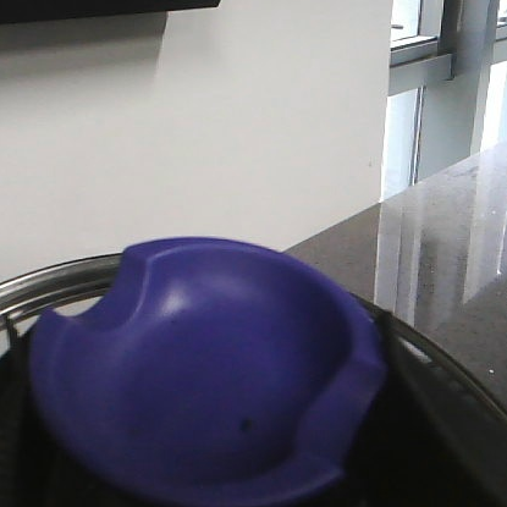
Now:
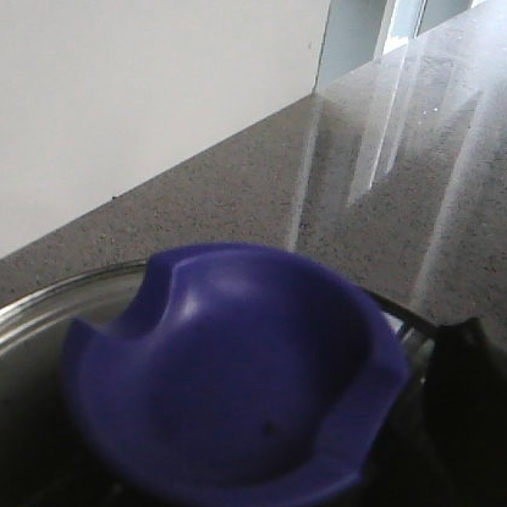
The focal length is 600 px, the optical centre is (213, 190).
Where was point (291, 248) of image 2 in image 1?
hidden
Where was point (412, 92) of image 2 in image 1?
[474, 197]
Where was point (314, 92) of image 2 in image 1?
[380, 202]
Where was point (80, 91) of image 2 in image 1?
[174, 212]
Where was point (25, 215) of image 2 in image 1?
hidden
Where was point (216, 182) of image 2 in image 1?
hidden
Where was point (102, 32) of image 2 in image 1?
[188, 171]
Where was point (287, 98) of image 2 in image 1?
[354, 208]
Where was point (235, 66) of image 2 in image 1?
[299, 186]
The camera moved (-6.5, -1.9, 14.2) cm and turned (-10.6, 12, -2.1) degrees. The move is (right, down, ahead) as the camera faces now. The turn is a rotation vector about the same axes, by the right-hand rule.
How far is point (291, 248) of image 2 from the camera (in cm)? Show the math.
Same point in image 1: hidden, so can't triangulate
Estimated depth: about 46.2 cm
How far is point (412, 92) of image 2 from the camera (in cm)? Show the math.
Same point in image 1: (474, 197)
Lens distortion: small
Corrected for the turn = (474, 197) rotated by (10.6, -12, 2.1) degrees = (339, 95)
Disparity in x = 339 - 412 = -73 px
Pixels from centre = 339 - 213 = 126 px
Depth = (focal length * move right - pixels from centre * move ahead) / disparity = (600 * (-6.5) - 126 * 14.2) / (-73) = (-3900 - 1789.2) / (-73) = -5689.2 / (-73) = 77.9 cm
